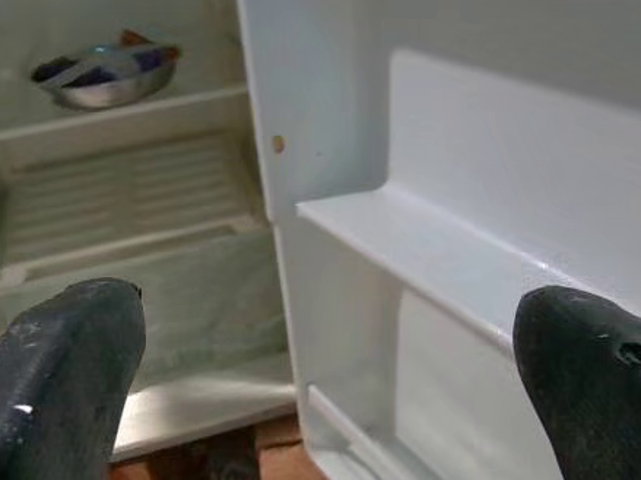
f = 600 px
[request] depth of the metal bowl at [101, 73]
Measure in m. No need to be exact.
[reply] That's 0.61 m.
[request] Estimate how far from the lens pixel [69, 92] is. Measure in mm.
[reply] It's about 583 mm away.
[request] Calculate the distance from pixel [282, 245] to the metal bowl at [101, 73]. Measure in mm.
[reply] They're about 287 mm apart.
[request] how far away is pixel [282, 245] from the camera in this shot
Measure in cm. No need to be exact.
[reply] I'd estimate 49 cm.
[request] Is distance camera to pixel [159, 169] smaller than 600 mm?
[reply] No.
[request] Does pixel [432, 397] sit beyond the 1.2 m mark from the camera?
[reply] No.
